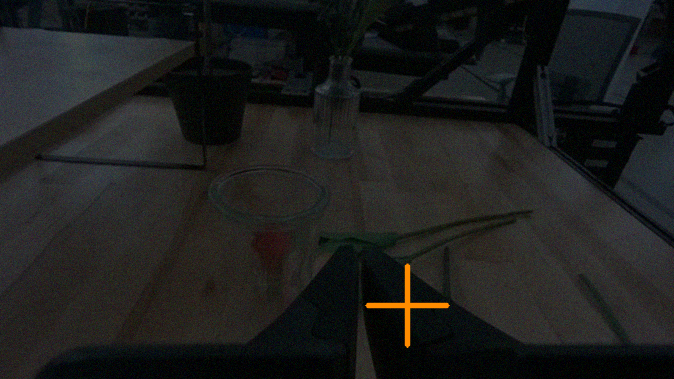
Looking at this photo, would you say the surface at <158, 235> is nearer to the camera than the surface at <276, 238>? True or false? false
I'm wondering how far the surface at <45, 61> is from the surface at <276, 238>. ~25.4 centimetres
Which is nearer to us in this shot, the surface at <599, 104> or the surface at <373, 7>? the surface at <373, 7>
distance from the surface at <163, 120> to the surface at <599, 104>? ~82.4 centimetres
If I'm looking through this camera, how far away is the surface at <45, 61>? ~27.5 centimetres
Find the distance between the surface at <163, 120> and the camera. ~57.5 centimetres
